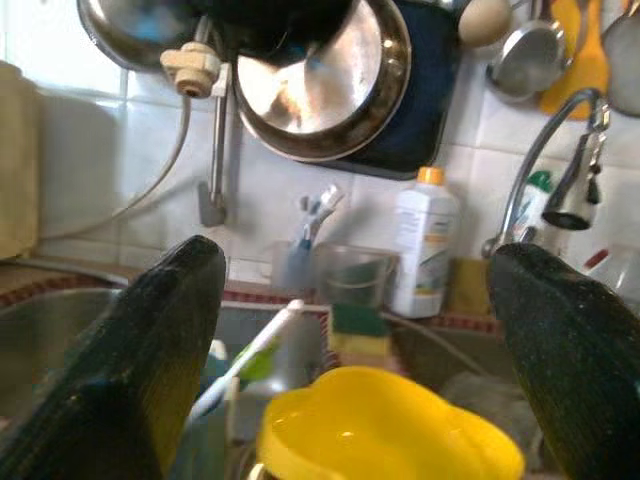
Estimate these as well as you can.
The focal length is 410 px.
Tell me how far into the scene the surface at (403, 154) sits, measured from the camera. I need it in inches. 24.9
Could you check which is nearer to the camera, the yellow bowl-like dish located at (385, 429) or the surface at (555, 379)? surface at (555, 379)
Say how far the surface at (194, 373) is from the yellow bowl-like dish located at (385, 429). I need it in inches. 8.0
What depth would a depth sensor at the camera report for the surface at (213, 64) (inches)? 17.8
